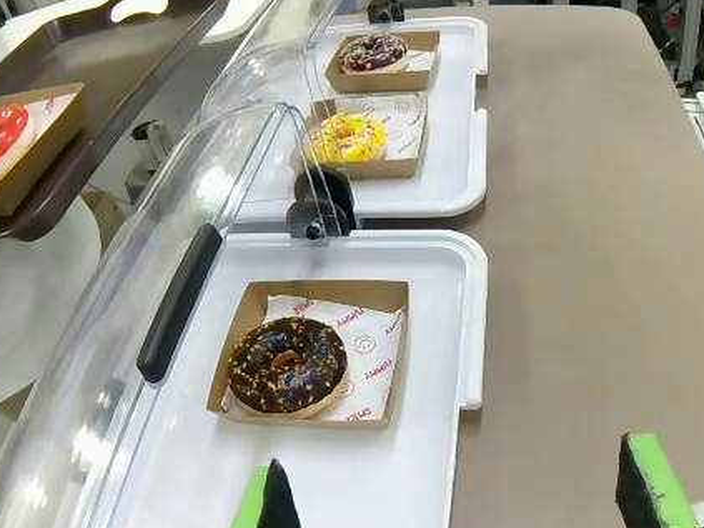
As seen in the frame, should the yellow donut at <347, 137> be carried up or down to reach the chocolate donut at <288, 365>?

down

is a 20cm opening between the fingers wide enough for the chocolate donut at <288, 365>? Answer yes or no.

Yes

